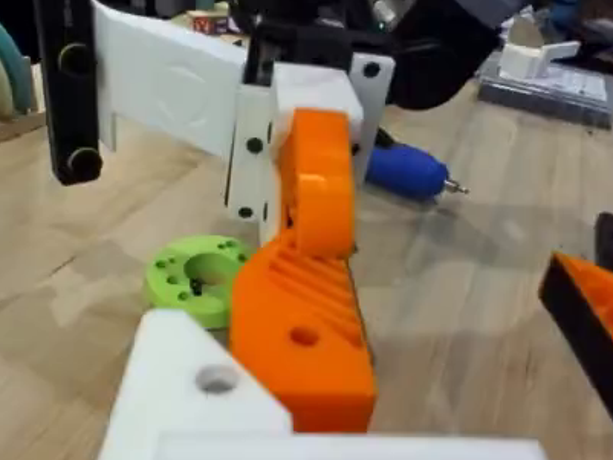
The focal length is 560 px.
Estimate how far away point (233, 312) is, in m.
0.160
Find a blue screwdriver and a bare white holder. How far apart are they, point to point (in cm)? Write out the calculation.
Blue screwdriver: at (407, 167), depth ≈ 53.3 cm
Bare white holder: at (187, 404), depth ≈ 12.6 cm
Difference across the image ≈ 17.4 cm
Depth difference = 53.3 − 12.6 = 40.7 cm
Distance = √(difference across the image² + depth difference²) = √(17.4² + 40.7²) = 44.3 cm
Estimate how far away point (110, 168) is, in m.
0.539
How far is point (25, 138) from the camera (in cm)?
57.1
